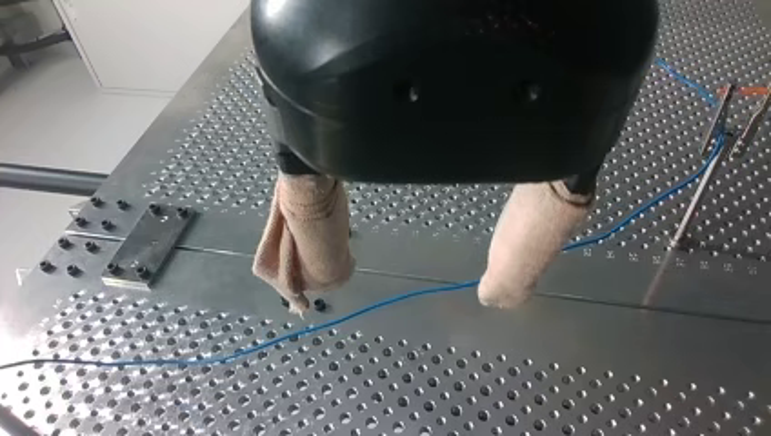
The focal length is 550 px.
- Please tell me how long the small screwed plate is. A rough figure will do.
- about 10 cm
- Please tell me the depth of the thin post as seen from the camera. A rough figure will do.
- about 47 cm
